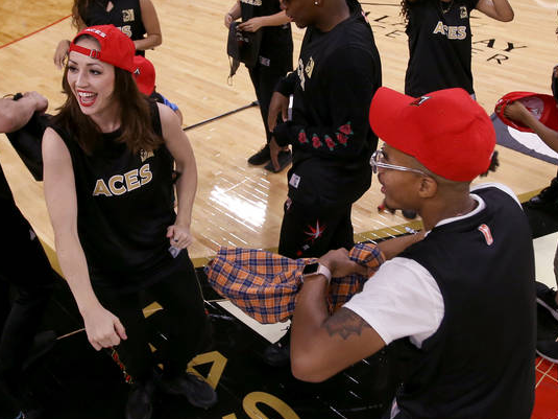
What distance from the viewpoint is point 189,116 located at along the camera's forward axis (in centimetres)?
545

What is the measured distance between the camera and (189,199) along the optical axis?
2423 mm

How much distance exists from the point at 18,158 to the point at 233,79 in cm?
249

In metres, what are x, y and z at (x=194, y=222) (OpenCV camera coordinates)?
(-0.62, 0.09, 4.08)

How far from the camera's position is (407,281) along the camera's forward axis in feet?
4.71

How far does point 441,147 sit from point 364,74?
3.67 feet

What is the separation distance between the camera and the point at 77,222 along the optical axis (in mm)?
2120

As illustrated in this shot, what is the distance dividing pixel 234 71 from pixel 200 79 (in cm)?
195

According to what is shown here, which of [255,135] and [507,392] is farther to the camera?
[255,135]

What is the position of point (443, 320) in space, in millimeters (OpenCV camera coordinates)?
(380, 262, 1452)

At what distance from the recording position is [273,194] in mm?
4467

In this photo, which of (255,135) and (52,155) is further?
(255,135)

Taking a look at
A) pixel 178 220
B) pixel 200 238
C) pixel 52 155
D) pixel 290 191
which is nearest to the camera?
pixel 52 155

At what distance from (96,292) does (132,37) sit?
93.1 inches

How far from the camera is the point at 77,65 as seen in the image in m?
1.94

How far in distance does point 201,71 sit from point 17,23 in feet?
11.2

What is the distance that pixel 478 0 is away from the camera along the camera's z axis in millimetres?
3670

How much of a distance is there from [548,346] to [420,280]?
6.70 ft

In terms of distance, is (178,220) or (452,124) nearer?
(452,124)

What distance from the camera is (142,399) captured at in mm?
2676

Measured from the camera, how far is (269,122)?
3209 millimetres

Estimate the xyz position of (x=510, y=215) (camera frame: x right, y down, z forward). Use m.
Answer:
(0.56, 0.02, 1.56)

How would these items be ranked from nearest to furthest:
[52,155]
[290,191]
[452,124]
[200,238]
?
[452,124]
[52,155]
[290,191]
[200,238]
